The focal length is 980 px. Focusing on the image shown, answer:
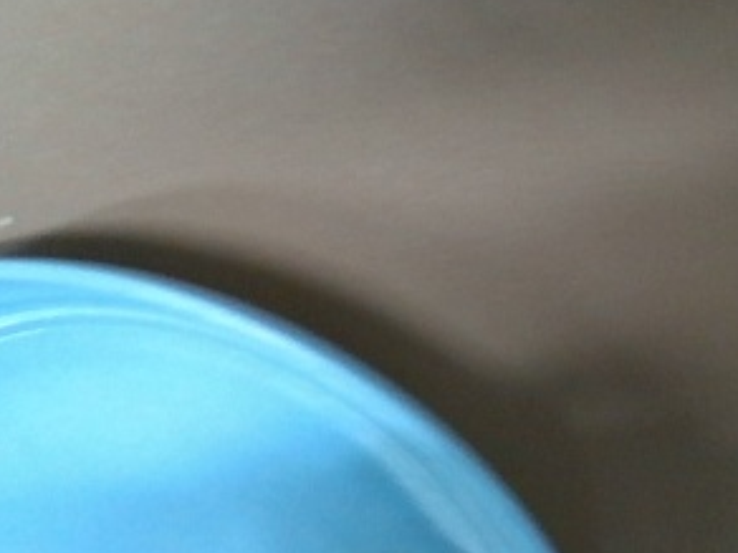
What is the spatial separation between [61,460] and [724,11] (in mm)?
148

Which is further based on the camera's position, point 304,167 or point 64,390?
point 64,390

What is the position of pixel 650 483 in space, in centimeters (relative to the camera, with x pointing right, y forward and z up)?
(5.2, 17.6, -3.8)

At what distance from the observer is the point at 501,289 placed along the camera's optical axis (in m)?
0.170

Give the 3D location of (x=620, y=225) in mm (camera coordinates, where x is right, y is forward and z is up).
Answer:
(41, 161, 8)

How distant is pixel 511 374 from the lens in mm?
175

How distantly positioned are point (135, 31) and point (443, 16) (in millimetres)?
52

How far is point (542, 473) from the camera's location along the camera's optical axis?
0.592 ft

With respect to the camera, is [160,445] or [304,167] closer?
[304,167]

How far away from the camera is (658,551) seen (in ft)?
0.592

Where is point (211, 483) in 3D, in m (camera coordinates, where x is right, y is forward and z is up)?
(-0.031, 0.193, -0.041)

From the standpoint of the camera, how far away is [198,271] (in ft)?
0.602

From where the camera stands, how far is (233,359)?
177mm

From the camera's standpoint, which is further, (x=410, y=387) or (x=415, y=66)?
(x=410, y=387)

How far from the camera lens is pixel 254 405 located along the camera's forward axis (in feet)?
0.595

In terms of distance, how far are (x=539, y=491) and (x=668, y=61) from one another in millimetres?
81

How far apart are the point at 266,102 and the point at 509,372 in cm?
6.2

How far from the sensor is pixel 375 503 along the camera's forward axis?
0.183m

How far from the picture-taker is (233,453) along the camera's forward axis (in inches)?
7.40

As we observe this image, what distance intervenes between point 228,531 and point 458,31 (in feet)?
0.349
